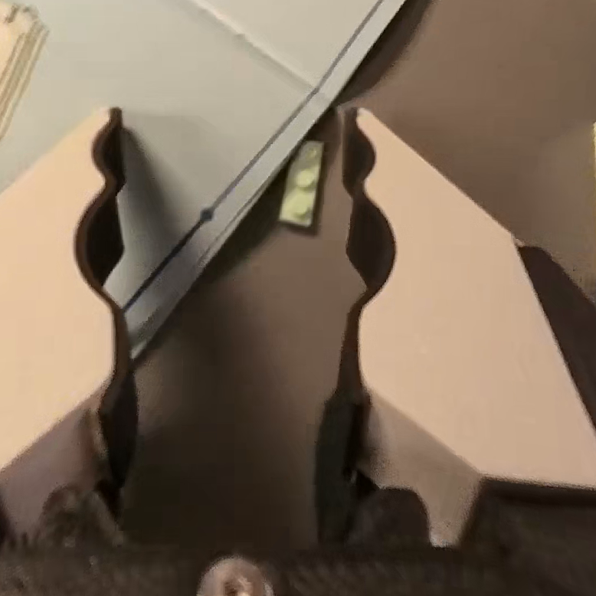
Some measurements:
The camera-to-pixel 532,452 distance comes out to 72 mm.
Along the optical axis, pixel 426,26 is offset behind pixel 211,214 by 25 mm.
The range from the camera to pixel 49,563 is 56 mm.
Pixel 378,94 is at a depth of 176 mm.
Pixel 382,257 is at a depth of 100 mm.
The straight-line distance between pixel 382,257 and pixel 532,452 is 38 mm.
